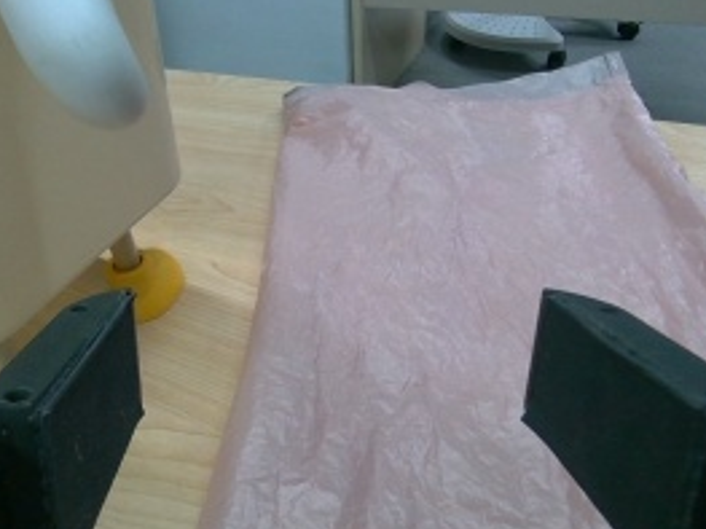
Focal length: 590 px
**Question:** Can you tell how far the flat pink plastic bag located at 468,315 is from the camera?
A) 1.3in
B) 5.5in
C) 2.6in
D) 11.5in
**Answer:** D) 11.5in

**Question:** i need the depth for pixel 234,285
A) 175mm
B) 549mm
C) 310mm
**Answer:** C) 310mm

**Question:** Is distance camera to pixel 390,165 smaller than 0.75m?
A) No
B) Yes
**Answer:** B) Yes

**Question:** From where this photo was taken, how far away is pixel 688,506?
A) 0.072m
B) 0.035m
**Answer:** A) 0.072m

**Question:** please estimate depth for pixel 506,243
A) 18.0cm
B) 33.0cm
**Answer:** B) 33.0cm

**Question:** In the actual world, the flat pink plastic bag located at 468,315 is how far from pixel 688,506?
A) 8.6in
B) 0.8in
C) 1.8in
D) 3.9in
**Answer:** A) 8.6in

